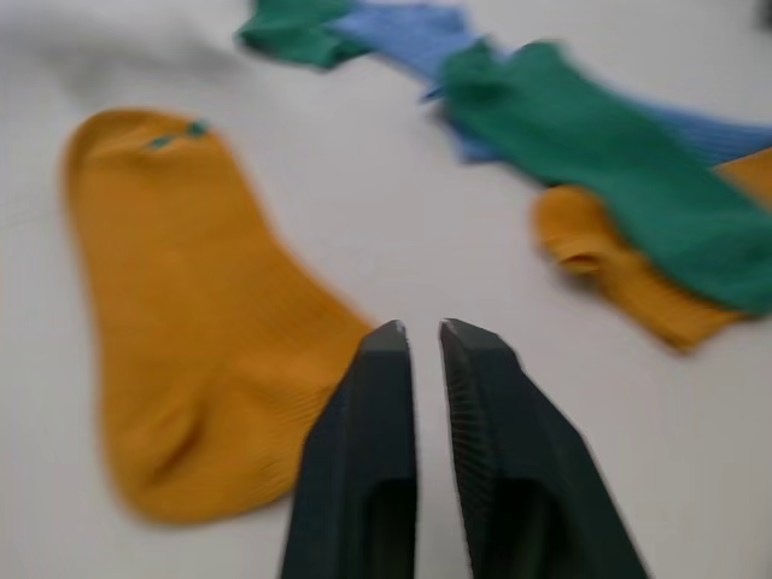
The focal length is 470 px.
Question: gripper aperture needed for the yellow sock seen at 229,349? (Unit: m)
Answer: 0.080 m

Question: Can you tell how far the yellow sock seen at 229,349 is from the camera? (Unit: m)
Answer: 0.160 m

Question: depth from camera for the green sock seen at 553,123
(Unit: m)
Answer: 0.239 m

